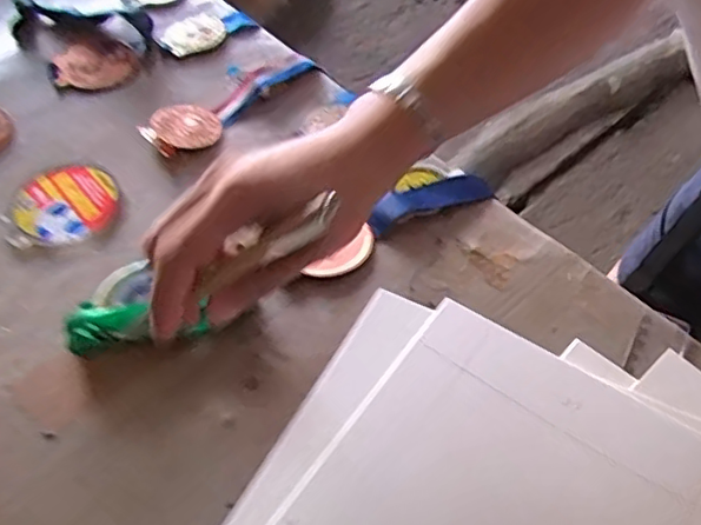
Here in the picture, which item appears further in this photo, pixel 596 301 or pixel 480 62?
pixel 596 301

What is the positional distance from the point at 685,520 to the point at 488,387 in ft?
0.405

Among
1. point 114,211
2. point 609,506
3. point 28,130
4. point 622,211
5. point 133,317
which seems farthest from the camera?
point 622,211

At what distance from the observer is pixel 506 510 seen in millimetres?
363

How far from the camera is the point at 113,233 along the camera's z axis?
50.2 centimetres

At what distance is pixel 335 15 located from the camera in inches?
77.35

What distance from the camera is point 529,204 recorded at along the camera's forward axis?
1503 millimetres

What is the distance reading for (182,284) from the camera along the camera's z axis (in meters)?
0.346

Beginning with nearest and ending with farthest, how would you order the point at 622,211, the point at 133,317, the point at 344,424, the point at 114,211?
1. the point at 344,424
2. the point at 133,317
3. the point at 114,211
4. the point at 622,211

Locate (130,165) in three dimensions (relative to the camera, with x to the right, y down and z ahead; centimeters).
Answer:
(-16.3, -7.4, 54.5)

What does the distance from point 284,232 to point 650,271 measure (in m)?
0.390

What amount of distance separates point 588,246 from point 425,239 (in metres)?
1.068

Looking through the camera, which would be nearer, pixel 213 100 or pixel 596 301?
pixel 596 301

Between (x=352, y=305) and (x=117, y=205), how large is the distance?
0.630 ft

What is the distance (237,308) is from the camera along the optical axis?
364mm

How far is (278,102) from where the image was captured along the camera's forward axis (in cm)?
58.0

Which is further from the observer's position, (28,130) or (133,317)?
(28,130)

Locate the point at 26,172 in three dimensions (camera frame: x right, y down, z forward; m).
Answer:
(-0.236, -0.067, 0.543)

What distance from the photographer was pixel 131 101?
59.7 centimetres

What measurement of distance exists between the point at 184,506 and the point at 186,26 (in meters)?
0.434

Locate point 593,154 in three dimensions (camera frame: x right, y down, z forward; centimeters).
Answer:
(56.8, -25.1, 156.7)

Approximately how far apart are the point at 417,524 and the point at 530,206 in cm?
122.2

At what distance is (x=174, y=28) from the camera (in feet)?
2.100
